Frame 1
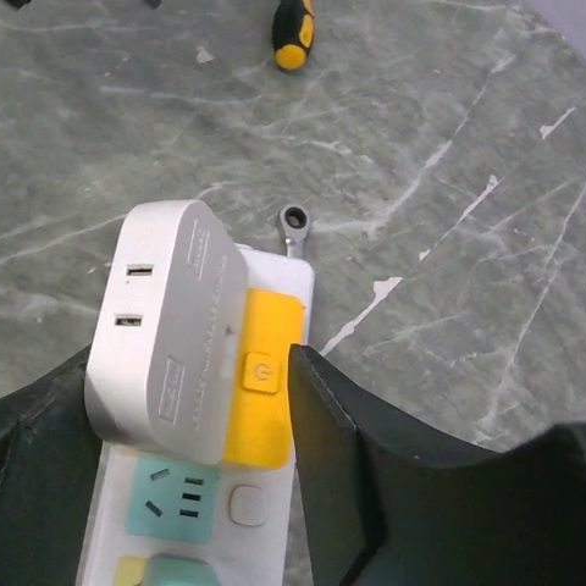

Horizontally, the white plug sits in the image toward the left.
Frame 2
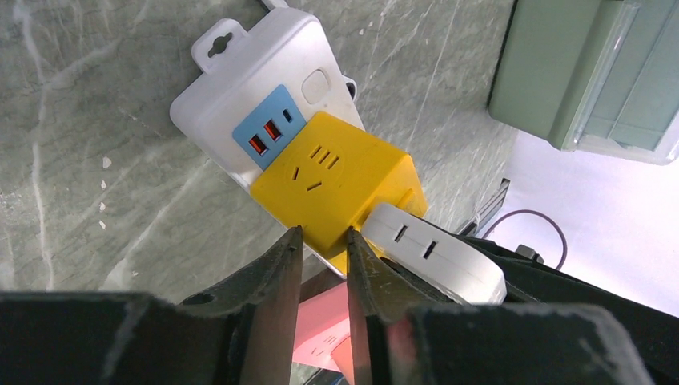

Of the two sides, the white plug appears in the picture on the right.
